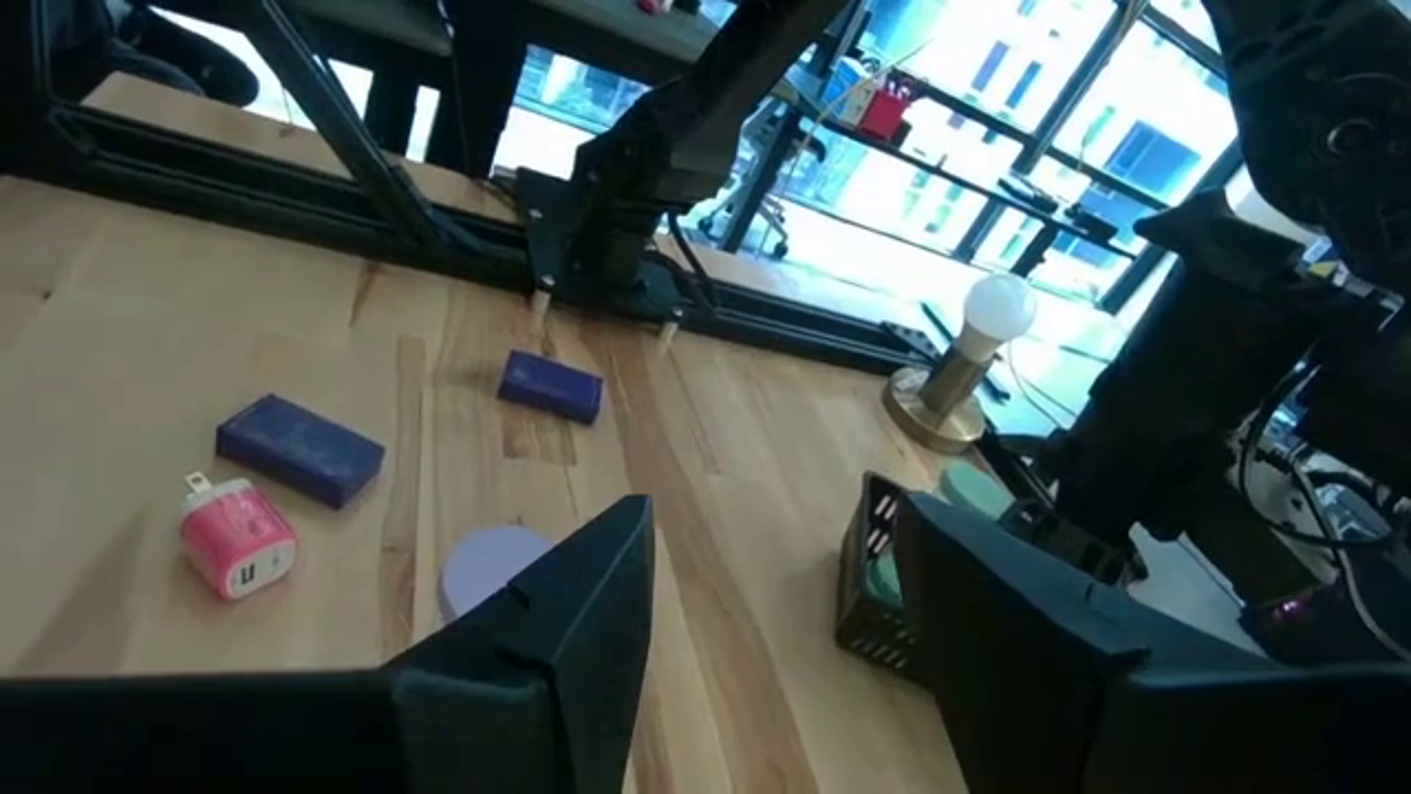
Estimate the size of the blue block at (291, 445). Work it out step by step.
Physical size ≈ 6.5 cm
Endpoints: (232, 418), (367, 480)
Apparent size = √((367 − 232)² + (480 − 418)²) = 149 px
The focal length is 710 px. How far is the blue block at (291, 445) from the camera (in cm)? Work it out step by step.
Distance = focal length × physical size / apparent size = 710 × 6.5 / 149 = 31.0 cm
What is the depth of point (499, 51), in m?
0.770
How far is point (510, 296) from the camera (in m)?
0.532
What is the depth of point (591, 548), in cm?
8.4
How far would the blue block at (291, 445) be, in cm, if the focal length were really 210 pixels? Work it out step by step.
Distance = focal length × physical size / apparent size = 210 × 6.5 / 149 = 9.2 cm
